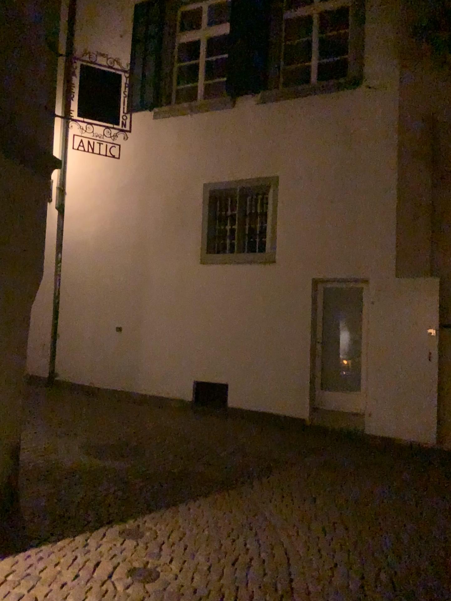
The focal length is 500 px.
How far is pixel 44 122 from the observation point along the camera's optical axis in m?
4.35

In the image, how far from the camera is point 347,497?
15.5 feet

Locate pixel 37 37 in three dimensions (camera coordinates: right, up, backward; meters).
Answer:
(-1.59, 2.18, -4.25)

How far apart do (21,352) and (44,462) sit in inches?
50.6

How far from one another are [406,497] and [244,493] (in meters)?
1.55

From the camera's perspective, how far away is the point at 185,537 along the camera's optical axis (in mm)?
3740

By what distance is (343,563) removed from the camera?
3.48 m

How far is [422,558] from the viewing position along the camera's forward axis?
3580mm

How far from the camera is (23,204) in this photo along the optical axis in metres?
4.06

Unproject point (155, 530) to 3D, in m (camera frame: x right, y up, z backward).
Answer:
(-0.53, -1.81, -3.82)

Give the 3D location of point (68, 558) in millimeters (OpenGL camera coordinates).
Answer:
(-1030, -1745, -3299)

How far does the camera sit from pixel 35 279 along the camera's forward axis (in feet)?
14.0

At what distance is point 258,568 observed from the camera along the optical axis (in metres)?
3.35

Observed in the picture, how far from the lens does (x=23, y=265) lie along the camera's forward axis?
4.11 m
